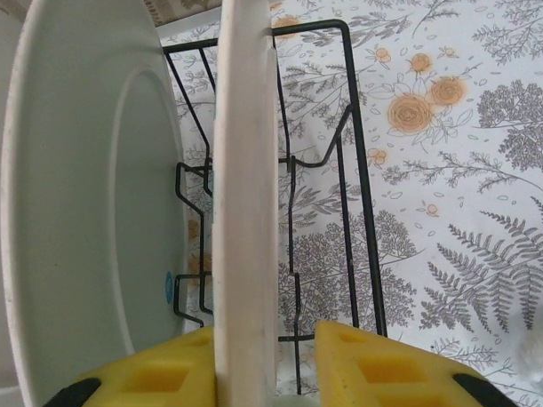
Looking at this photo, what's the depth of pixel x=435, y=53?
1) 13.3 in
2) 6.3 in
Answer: 1)
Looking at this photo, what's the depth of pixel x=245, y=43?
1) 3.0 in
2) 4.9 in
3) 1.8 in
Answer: 1)
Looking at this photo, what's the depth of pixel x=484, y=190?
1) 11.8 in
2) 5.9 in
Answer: 1)
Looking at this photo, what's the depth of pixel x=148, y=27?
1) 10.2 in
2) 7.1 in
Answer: 2)
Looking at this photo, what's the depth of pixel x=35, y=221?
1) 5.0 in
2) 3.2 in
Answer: 2)
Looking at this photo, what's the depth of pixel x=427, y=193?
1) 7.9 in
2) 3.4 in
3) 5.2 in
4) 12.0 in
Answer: 4)
